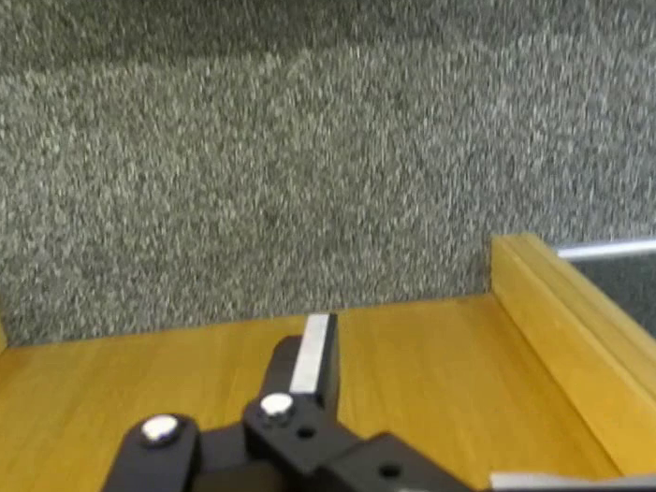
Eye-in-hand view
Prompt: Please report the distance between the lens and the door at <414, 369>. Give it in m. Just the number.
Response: 0.980

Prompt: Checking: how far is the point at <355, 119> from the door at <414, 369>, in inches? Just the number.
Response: 17.2

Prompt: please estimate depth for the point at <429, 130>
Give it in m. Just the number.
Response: 1.115

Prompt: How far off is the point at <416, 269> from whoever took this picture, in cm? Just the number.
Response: 119.8

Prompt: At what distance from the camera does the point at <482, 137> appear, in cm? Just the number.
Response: 112.1

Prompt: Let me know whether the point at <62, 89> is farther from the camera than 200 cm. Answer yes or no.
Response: no

